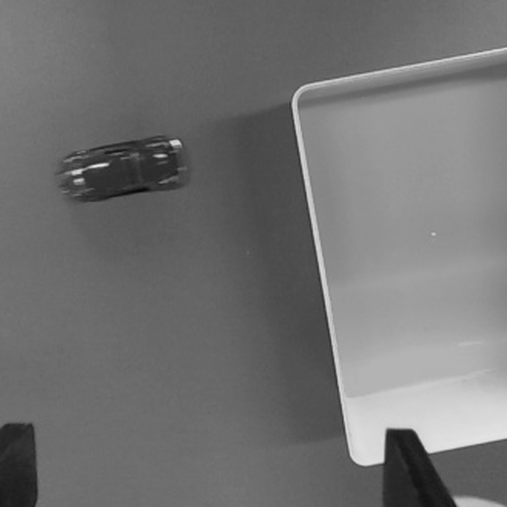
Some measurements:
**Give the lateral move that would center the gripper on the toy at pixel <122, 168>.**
0.091 m to the left

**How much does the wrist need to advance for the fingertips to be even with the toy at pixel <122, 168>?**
About 0.317 m

